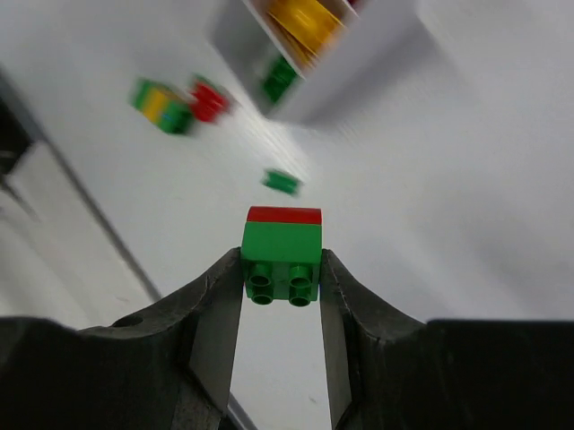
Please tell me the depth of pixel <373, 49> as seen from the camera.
~0.297 m
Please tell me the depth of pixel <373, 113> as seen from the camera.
~0.310 m
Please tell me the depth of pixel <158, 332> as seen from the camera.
~0.063 m
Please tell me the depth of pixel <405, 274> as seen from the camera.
~0.327 m
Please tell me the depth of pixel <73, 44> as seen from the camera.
~0.405 m
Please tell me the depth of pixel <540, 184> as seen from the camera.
~0.277 m
